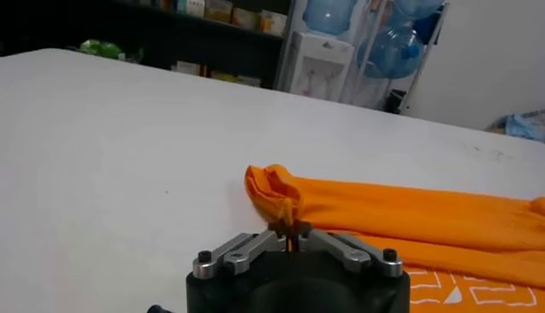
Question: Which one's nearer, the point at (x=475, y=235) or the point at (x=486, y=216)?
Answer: point at (x=475, y=235)

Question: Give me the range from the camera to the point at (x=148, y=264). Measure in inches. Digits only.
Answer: 7.1

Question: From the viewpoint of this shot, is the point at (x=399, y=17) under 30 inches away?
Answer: no

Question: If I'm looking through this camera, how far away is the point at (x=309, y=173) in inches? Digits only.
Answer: 12.8

